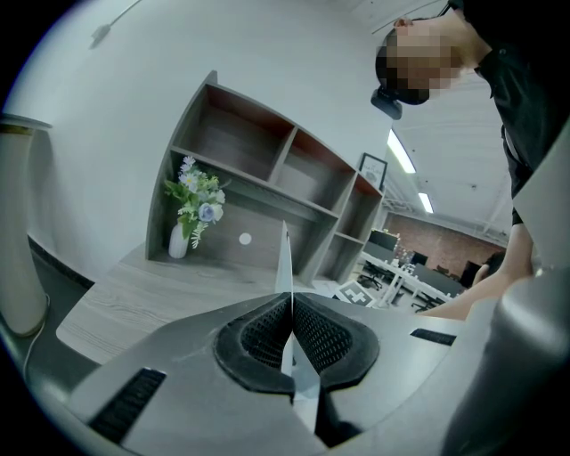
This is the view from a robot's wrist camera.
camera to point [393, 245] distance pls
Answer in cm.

It's roughly 218.6 cm from the lens.

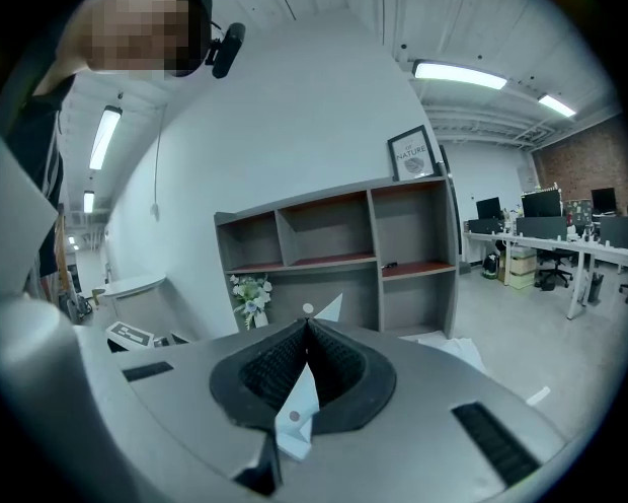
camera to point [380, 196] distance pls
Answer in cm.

It's roughly 50.7 cm from the lens.

